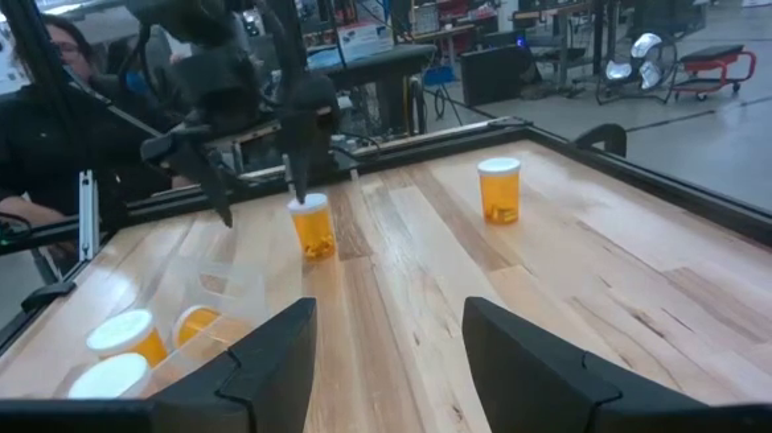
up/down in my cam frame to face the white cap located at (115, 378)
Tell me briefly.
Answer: Go down to aim at the white cap located at (115, 378).
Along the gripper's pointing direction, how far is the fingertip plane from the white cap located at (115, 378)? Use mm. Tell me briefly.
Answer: 112 mm from the fingertips.
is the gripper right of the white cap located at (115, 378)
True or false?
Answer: True
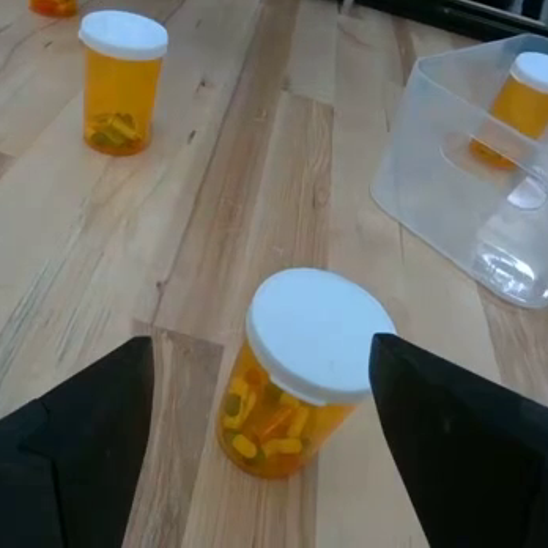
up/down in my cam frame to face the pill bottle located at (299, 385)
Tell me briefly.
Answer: Go down to aim at the pill bottle located at (299, 385).
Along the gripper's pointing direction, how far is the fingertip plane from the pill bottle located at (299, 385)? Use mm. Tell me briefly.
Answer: 26 mm from the fingertips.
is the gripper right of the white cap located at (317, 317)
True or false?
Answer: False
